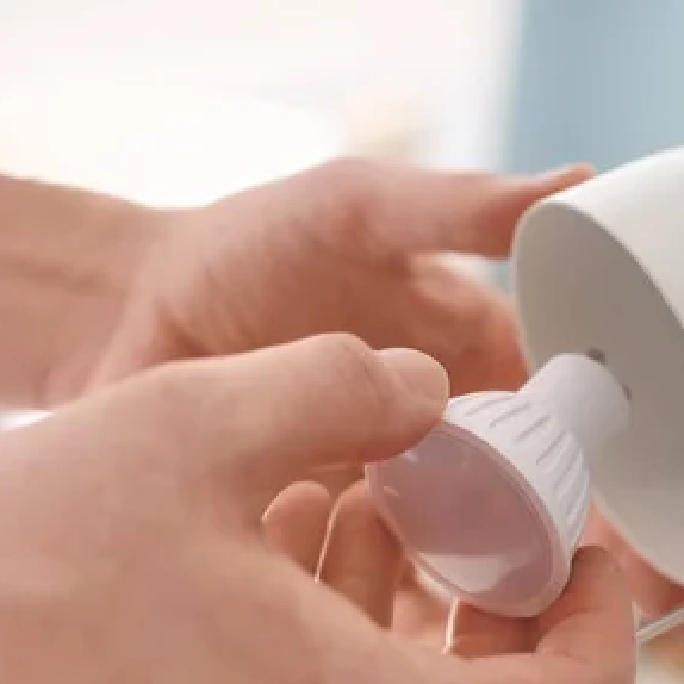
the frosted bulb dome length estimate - 54 millimeters.
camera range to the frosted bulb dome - 417 millimeters.
